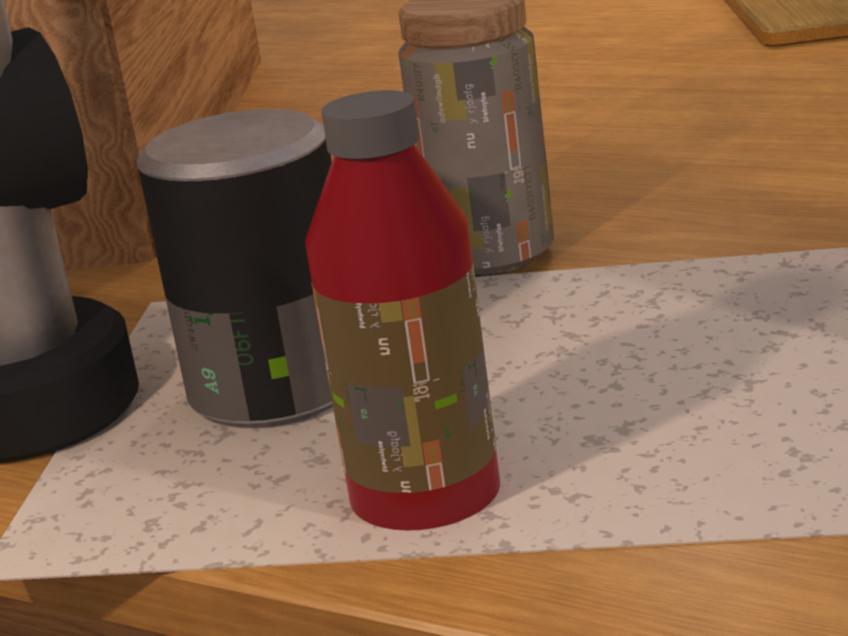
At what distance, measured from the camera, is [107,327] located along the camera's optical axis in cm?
64.7

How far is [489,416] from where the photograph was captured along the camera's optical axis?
21.42 inches

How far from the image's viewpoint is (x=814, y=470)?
541 mm

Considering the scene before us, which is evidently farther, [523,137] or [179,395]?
[523,137]

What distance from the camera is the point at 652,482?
54.8 centimetres

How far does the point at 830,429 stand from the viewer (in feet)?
1.855

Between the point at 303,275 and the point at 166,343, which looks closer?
the point at 303,275

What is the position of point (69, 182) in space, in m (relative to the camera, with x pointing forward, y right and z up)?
(0.613, -0.137, 0.052)

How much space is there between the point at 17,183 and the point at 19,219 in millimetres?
18

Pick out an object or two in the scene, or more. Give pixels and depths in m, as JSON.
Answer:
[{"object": "can", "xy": [241, 261], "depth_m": 0.592}]

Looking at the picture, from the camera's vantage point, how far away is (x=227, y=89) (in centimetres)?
103.6

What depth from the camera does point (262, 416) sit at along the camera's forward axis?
0.618m

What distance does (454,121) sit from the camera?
70.2cm

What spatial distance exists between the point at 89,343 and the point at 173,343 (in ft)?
0.264

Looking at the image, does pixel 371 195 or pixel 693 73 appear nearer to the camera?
pixel 371 195

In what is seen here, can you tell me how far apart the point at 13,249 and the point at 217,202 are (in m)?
0.089

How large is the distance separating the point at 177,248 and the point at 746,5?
612 millimetres

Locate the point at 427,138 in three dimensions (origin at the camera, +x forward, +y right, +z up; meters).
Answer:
(0.714, 0.002, 0.081)
